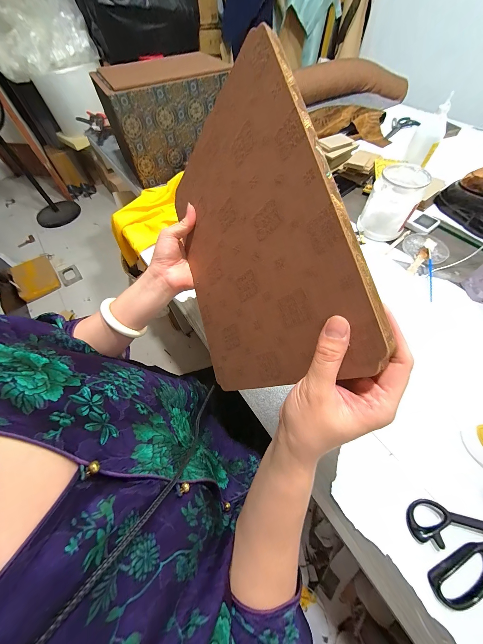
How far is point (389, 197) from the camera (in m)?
0.529
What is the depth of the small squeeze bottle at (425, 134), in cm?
68.7
